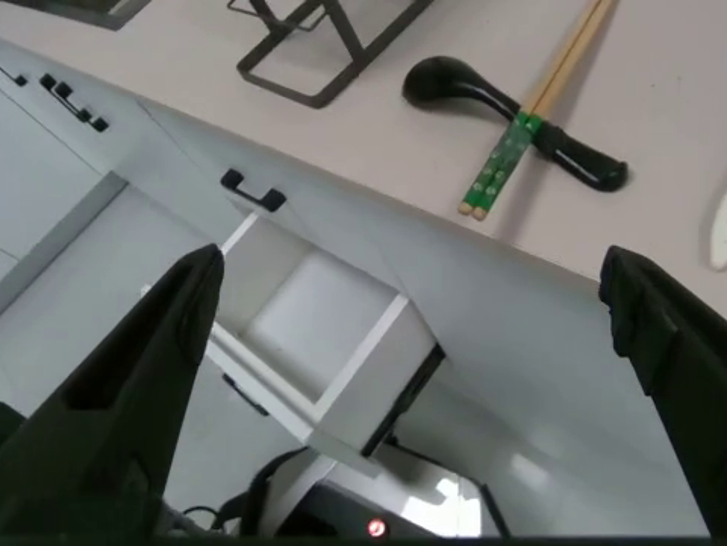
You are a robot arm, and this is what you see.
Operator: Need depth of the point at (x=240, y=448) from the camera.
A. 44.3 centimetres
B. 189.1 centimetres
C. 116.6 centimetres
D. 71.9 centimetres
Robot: C
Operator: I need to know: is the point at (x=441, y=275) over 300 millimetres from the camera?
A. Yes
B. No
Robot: A
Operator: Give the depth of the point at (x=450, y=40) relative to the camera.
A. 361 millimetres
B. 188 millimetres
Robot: A
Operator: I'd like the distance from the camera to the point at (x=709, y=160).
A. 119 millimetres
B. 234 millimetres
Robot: B
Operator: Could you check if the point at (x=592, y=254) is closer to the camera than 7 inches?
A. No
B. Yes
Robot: A
